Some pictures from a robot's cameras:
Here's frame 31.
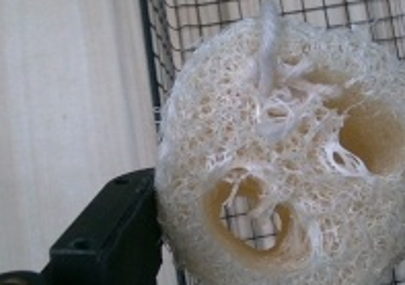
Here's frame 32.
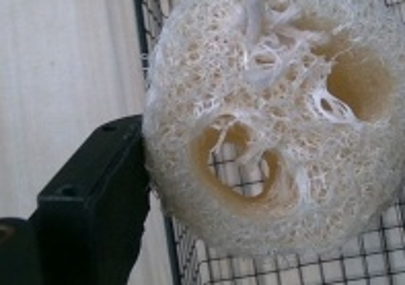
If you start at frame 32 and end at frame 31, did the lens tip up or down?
up

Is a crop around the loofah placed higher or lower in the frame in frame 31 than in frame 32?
lower

